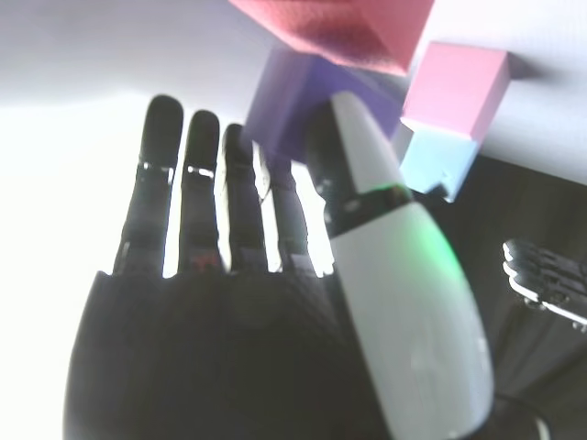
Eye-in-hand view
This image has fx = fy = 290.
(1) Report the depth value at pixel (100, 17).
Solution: ~7.4 inches
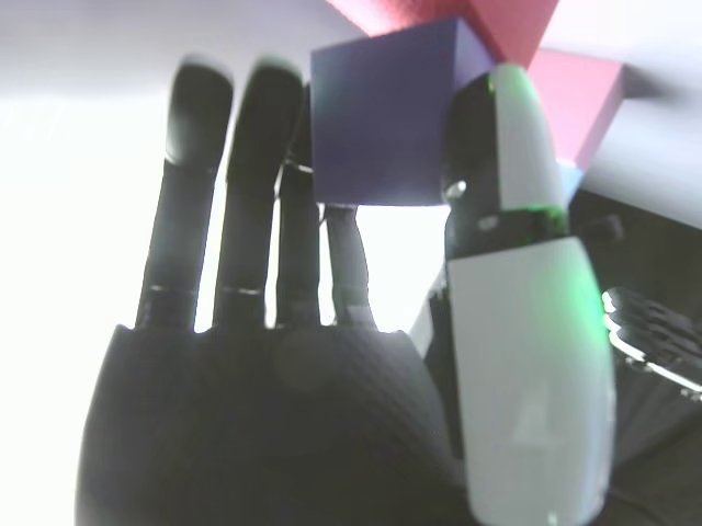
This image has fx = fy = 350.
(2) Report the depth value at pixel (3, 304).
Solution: ~8.4 inches
